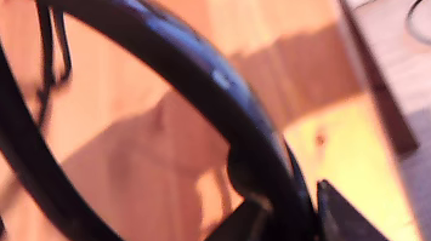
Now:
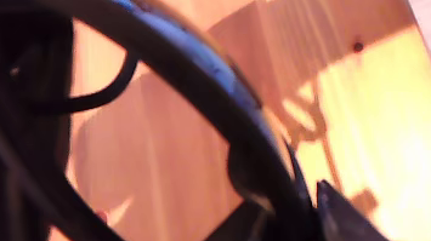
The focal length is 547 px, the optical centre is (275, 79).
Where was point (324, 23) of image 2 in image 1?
[289, 113]
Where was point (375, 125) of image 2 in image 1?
hidden
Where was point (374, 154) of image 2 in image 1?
out of view
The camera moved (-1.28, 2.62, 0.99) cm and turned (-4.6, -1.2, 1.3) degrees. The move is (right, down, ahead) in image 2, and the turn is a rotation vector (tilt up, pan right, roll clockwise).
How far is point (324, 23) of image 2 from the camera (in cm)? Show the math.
Match in image 1: (289, 113)
Lens distortion: small
Corrected for the turn = (289, 113) rotated by (4.6, 1.2, -1.3) degrees = (301, 69)
Parallax in y = 69 - 23 = 46 px
Pixels from centre = 69 - 79 = -10 px
Depth = (focal length * move down - pixels from centre * move ahead) / parallax = (547 * 2.62 - (-10) * 0.99) / 46 = (1433.14 - (-9.9)) / 46 = 1443.04 / 46 = 31.4 cm
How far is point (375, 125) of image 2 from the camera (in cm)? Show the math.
Match in image 1: hidden, so can't triangulate
Depth ~ 28.0 cm
